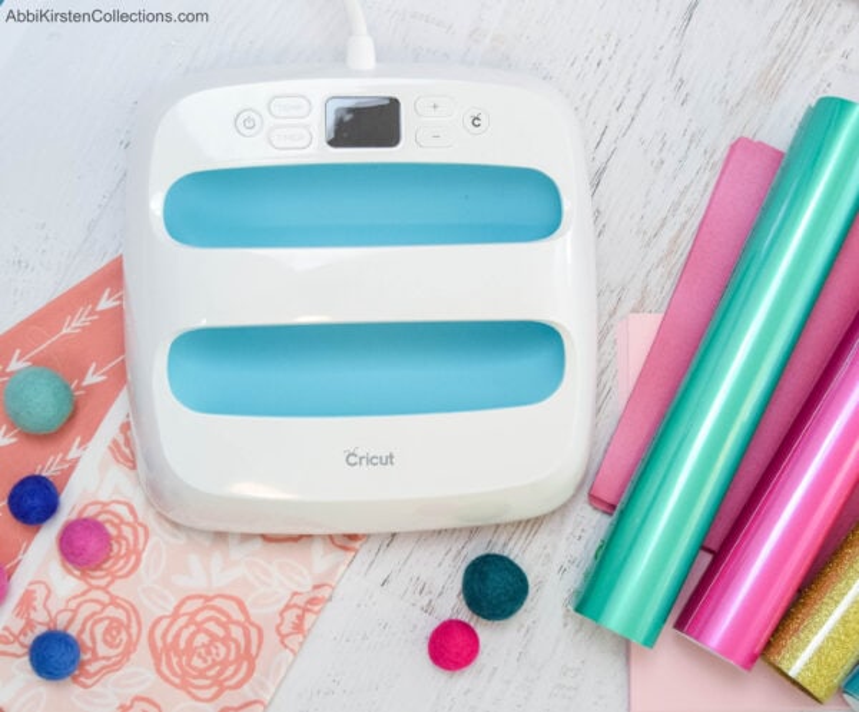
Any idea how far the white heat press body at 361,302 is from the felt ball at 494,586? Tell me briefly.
Estimated: 169 mm.
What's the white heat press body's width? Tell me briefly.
Somewhere near 255 mm.
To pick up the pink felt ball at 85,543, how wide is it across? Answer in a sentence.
My estimate is 27 mm.
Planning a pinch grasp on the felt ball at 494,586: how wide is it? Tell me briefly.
The felt ball at 494,586: about 35 mm.
